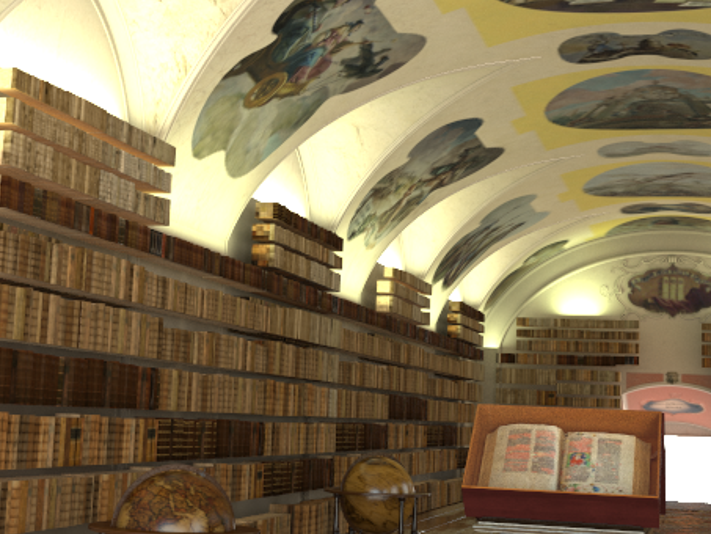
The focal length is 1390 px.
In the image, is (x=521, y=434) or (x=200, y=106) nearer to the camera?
(x=521, y=434)

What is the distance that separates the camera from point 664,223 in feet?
128

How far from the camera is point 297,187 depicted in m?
23.1

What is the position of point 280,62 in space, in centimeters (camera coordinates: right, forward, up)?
(-93, 1712, 254)

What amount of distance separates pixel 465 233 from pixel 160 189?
54.3ft

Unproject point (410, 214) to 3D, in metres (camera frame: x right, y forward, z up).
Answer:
(1.06, 26.96, 1.02)

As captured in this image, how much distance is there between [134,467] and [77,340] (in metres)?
2.62

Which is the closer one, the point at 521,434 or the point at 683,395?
the point at 521,434

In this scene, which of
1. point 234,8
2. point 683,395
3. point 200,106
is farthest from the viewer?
point 683,395

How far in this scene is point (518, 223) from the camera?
33817 mm

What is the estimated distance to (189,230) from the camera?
707 inches

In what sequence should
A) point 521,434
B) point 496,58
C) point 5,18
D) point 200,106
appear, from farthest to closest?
point 496,58 > point 200,106 > point 5,18 > point 521,434

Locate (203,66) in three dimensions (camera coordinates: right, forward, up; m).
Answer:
(-1.74, 15.77, 2.29)

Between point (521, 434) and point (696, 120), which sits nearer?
point (521, 434)

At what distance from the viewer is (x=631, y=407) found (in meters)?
40.6

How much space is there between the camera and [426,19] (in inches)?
714

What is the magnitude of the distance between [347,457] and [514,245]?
1504 cm

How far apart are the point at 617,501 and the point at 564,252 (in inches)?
1249

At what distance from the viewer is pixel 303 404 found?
21.3 metres

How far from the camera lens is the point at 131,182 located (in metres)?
14.7

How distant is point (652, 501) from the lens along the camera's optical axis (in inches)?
350

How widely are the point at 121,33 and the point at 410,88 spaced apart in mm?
6922

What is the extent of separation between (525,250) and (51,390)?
25999 millimetres
